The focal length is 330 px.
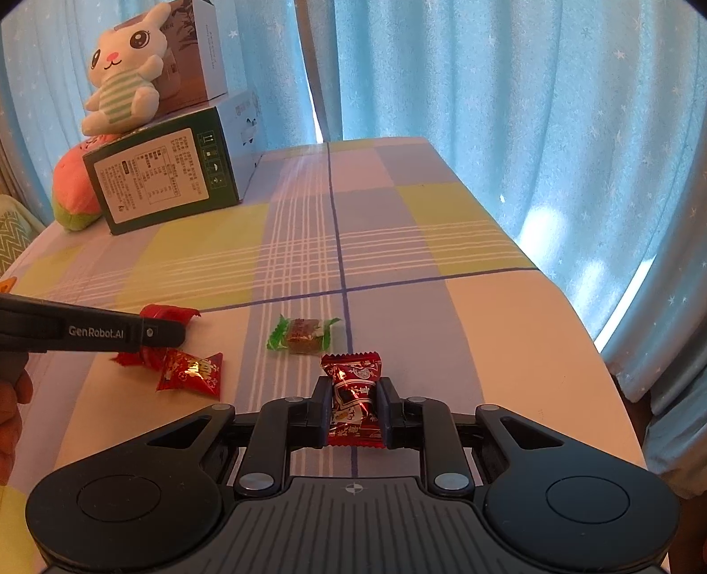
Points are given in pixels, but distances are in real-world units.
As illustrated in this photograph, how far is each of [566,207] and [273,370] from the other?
0.697 meters

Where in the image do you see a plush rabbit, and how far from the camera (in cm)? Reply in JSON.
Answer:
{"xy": [123, 82], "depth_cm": 28.5}

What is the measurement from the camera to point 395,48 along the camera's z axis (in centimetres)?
50.5

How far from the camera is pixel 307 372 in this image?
0.201 metres

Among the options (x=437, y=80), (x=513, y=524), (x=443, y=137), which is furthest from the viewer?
(x=443, y=137)

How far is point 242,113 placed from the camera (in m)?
0.413

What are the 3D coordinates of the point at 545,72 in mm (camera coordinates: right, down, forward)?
(338, -387, 430)

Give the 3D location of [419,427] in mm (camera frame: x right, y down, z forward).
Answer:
(19, 40, 89)

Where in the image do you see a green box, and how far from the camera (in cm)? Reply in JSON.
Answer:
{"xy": [167, 176], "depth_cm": 34.7}

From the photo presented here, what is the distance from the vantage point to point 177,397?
190 millimetres

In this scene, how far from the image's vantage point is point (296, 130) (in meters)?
0.581

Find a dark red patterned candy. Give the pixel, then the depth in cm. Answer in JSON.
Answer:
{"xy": [355, 399], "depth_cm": 13.0}

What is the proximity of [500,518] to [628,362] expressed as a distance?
1.244 metres

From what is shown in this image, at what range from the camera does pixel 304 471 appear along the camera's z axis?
153 mm

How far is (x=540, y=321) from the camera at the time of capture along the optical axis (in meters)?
0.214

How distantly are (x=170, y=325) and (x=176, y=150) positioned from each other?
0.243m

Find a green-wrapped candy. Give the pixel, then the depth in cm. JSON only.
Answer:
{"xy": [306, 334], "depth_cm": 20.7}

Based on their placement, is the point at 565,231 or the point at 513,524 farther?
the point at 565,231

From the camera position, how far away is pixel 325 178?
423 millimetres

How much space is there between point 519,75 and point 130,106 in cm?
60.6

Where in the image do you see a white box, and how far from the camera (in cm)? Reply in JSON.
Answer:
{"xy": [194, 55], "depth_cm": 35.5}

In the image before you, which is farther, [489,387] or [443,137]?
[443,137]
